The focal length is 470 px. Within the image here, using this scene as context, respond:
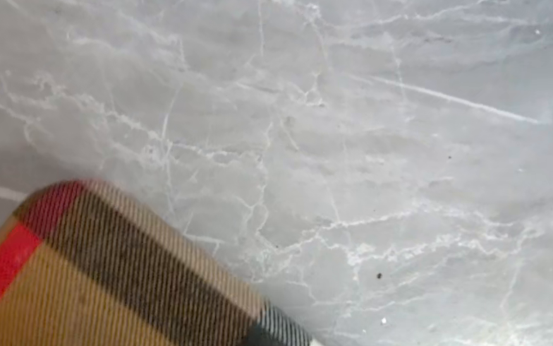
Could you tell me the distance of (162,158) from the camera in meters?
0.160

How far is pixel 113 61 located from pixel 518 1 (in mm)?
150

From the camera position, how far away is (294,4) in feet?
0.585

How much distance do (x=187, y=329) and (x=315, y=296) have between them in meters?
0.060

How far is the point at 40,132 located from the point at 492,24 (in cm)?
16.7

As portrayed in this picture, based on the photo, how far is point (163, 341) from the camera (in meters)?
0.119

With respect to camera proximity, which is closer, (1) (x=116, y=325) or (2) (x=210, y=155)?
(1) (x=116, y=325)

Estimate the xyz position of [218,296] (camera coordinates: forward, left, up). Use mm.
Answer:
(126, 16, -32)

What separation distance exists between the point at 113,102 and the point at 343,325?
0.355ft

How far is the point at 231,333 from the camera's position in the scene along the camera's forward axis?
0.408 feet

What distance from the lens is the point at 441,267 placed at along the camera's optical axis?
0.181 m

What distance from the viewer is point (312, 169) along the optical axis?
0.173 m

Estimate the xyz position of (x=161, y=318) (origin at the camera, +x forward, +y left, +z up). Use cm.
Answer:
(12.0, 3.1, -3.6)

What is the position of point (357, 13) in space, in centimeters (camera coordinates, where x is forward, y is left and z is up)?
(18.4, -2.7, 5.2)

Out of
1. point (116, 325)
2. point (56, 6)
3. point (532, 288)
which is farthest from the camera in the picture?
point (532, 288)

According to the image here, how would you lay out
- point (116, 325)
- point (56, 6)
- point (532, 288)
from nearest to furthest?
point (116, 325) < point (56, 6) < point (532, 288)

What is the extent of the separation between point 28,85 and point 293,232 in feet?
0.332

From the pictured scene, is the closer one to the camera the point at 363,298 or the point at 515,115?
the point at 363,298

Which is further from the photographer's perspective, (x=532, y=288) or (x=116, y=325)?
(x=532, y=288)

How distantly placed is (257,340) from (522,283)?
11.4 centimetres

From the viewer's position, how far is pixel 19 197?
0.146 m

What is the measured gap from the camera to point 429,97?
18.7 centimetres

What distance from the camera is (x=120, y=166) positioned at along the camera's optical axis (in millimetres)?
156
